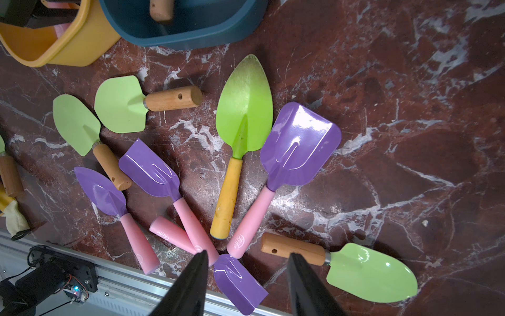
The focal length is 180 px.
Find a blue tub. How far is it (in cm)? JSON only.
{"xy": [235, 15], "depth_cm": 14.2}
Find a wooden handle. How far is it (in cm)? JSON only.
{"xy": [181, 98], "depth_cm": 21.1}
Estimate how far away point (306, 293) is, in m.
0.068
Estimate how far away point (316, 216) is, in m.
0.233
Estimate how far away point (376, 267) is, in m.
0.220
